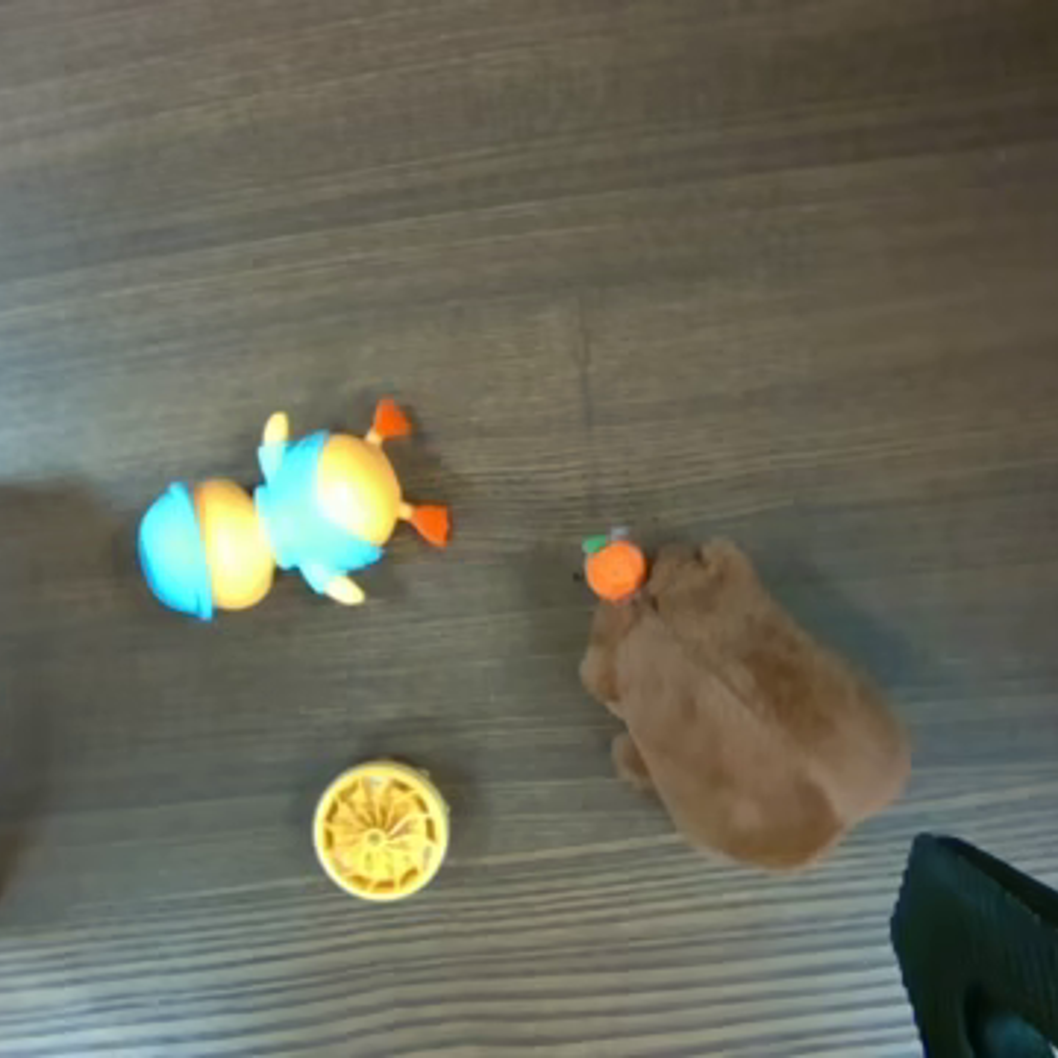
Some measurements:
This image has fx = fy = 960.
i need the depth for the yellow disc @ [377, 833]
Report lengths in centimetres.
35.9
Hey, how wide's the yellow disc @ [377, 833] in centimetres?
5.1
